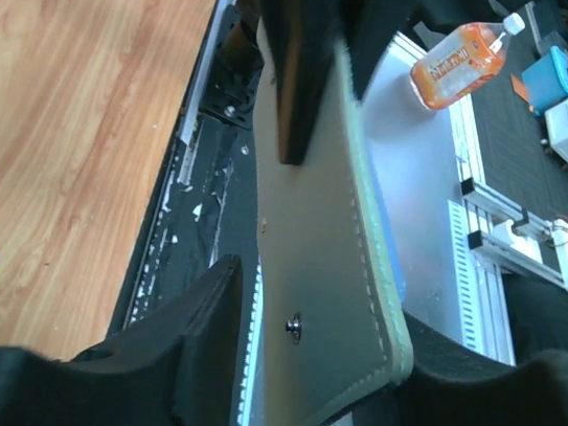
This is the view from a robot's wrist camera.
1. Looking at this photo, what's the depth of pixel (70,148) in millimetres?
425
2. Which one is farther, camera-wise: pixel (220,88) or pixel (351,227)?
pixel (220,88)
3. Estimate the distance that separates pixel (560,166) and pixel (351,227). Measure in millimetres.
4222
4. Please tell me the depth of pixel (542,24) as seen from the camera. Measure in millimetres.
4522
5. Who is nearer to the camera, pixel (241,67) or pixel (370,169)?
pixel (370,169)
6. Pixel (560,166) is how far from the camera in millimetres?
3642
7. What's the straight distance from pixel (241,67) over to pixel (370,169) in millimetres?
510
